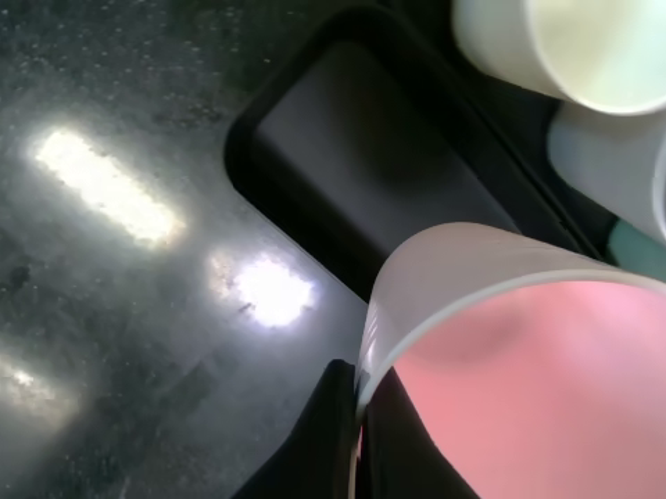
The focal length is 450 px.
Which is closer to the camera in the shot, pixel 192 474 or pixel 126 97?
pixel 126 97

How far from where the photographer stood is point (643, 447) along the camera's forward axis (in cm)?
11.2

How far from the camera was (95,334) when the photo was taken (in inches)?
8.89

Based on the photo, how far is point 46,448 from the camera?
24.1 centimetres

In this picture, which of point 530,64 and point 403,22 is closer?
point 530,64

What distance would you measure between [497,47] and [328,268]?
5.00 inches

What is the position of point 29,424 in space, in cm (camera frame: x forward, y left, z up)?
(23.5, 15.9, -9.2)

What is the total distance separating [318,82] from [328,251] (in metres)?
0.082

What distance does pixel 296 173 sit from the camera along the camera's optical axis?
0.217 metres

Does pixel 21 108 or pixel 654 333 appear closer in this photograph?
pixel 654 333

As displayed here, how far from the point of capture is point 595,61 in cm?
14.3

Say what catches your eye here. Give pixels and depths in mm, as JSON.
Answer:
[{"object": "pink cup", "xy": [552, 374], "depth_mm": 141}]

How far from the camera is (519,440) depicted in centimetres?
13.4

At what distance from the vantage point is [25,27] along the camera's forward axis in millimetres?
180

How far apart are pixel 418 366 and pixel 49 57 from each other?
0.192 meters

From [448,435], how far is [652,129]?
0.132 meters

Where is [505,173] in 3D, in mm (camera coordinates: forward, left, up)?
(231, -89, 39)

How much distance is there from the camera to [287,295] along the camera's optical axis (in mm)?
238
